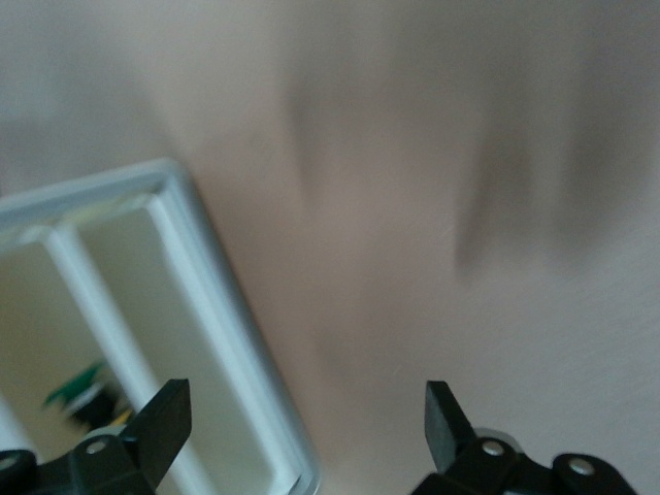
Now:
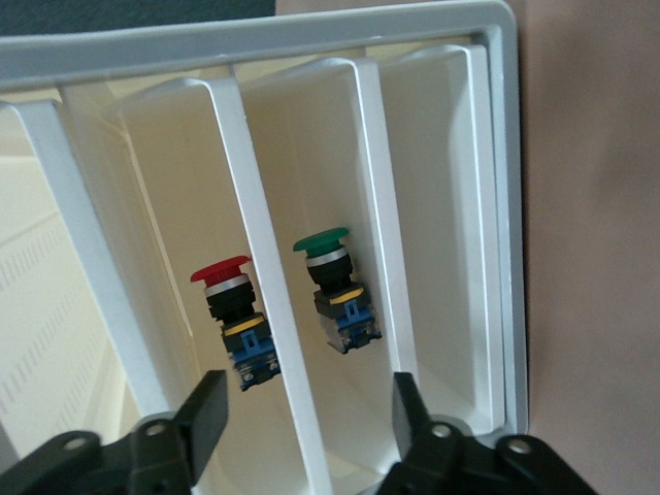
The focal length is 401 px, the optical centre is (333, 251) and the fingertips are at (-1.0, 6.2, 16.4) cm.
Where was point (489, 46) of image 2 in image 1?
[172, 190]
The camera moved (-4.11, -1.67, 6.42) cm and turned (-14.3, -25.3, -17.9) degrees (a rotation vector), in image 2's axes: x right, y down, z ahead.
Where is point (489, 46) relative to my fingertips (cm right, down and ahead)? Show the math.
Same point in image 1: (172, 190)
Lens distortion: small
Corrected for the turn = (172, 190) rotated by (14.3, 25.3, 17.9) degrees = (393, 68)
Disparity in x = 393 - 489 = -96 px
Pixels from centre = 393 - 333 = 60 px
Depth = (focal length * move right - pixels from centre * move ahead) / disparity = (401 * (-4.11) - 60 * 6.42) / (-96) = (-1648.11 - 385.2) / (-96) = -2033.31 / (-96) = 21.2 cm
Right of the camera: about 8.3 cm
Down from the camera: about -11.0 cm
From the fingertips = (right, down, depth) - fingertips = (8.3, -11.0, 21.2) - (-1.0, 6.2, 16.4) = (9.3, -17.2, 4.8) cm
Between the fingers? no
